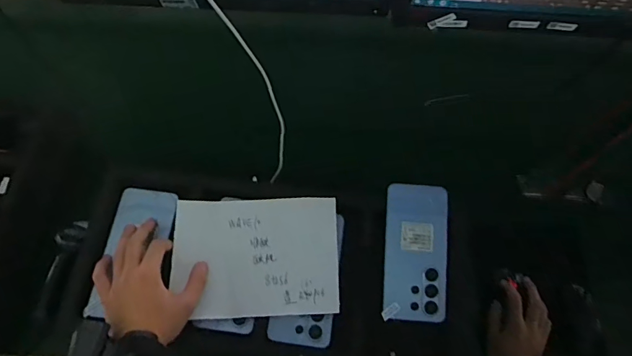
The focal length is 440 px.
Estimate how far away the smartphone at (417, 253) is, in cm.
56.3
